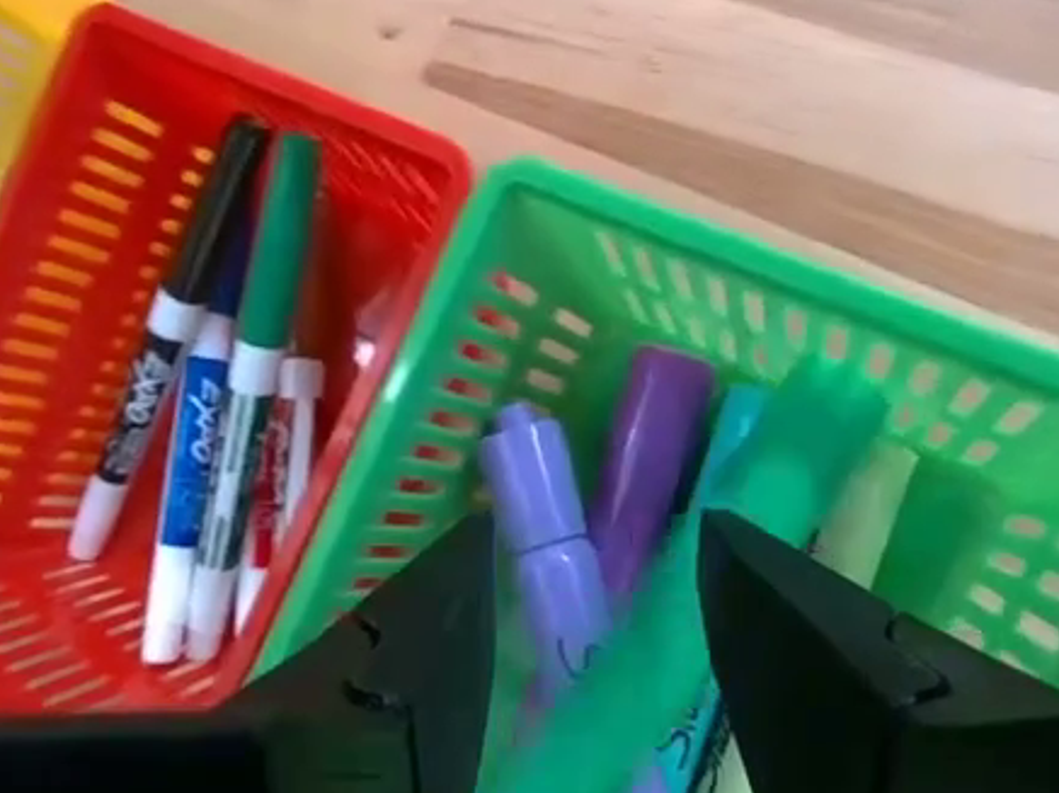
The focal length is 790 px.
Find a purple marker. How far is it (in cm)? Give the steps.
Position in the image: (665, 398)
Opposite edges: (606, 586), (680, 355)
Size in the image = sqrt((680 - 606)^2 + (586 - 355)^2) = 243 px
Real size ≈ 4.5 cm
Depth = focal length * real size / size in the image = 790 * 4.5 / 243 = 14.6 cm
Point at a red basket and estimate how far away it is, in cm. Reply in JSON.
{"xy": [13, 622], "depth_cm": 19.3}
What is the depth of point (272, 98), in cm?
15.8
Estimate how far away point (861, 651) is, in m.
0.066
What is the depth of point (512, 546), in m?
0.140
